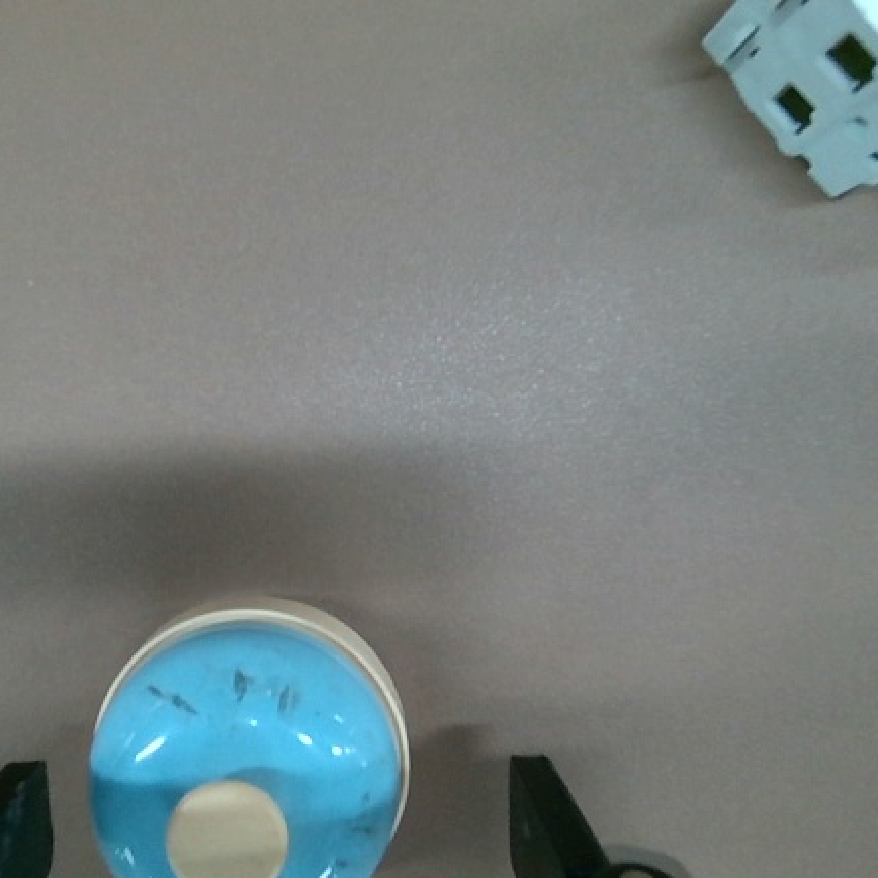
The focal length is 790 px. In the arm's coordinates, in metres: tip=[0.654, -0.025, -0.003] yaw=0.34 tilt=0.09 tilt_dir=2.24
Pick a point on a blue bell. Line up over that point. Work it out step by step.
Blue bell: at (249, 796)
Spot straight below the gripper: (278, 773)
Offset right in the image ≈ -0.001 m
Offset up in the image ≈ 0.012 m (measured parallel to the ground, though from here the point appears below the landing spot)
Image right, in the arm's axes = (cos(yaw), sin(yaw)) = (cos(0.34), sin(0.34)) = (0.943, 0.333)
Image up, in the arm's axes = (-sin(yaw), cos(yaw)) = (-0.333, 0.943)
Move = offset right × image right + offset up × image up = -0.001 × (0.943, 0.333) + 0.012 × (-0.333, 0.943) = (-0.005, 0.011) m
Goal = tip + move = (0.654, -0.025) + (-0.005, 0.011) = (0.649, -0.014) m
Length of the move = √((-0.005)² + 0.011²) = 0.012 m
Already lined up (within 0.02 m)? 0.012 < 0.02, so yes
